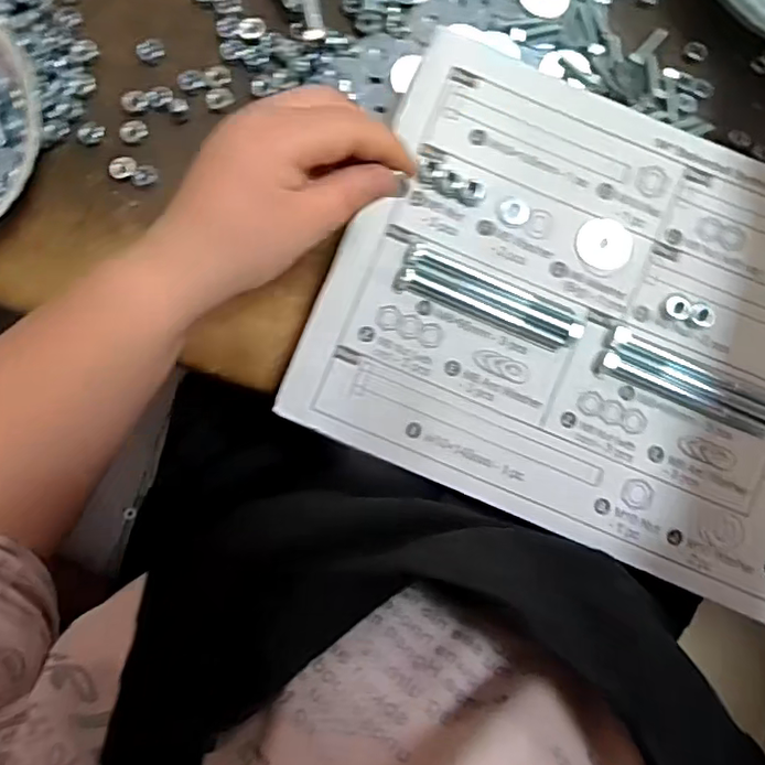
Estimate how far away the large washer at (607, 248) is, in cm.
36.4
